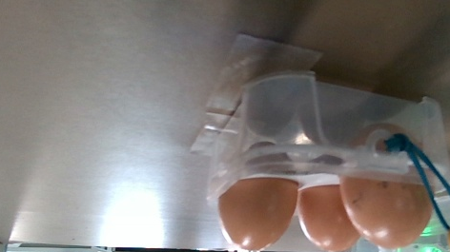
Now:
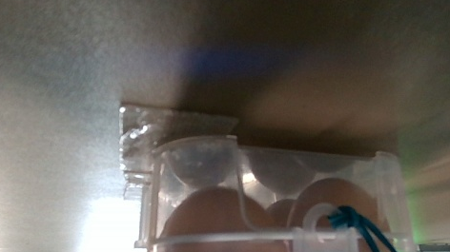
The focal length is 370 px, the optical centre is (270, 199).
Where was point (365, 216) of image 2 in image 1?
[414, 144]
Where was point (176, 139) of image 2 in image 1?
[266, 73]
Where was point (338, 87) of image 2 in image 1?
[408, 23]
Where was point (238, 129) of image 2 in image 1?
[317, 67]
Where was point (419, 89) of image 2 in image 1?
out of view
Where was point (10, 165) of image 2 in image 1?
[120, 99]
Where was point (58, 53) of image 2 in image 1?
out of view
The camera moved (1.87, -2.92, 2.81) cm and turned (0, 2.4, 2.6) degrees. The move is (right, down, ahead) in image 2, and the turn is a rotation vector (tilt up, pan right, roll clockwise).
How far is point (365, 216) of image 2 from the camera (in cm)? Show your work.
Match in image 1: (414, 144)
Lens distortion: small
Without the rotation = (414, 144) rotated by (0, -2.4, -2.6) degrees = (394, 139)
Shift in y = 139 - 216 = -77 px
Pixels from centre = 139 - 199 = -60 px
Depth = (focal length · move down - pixels from centre · move ahead) / shift = (370 · (-2.92) - (-60) · 2.81) / (-77) = (-1080.4 - (-168.6)) / (-77) = -911.8 / (-77) = 11.8 cm
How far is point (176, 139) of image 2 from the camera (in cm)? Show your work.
Match in image 1: (266, 73)
Lens distortion: small
Without the rotation = (266, 73) rotated by (0, -2.4, -2.6) degrees = (245, 73)
Shift in x = 245 - 176 = 69 px
Pixels from centre = 245 - 270 = -25 px
Depth = (focal length · move right - pixels from centre · move ahead) / shift = (370 · 1.87 - (-25) · 2.81) / 69 = (691.9 - (-70.25)) / 69 = 762.15 / 69 = 11.0 cm
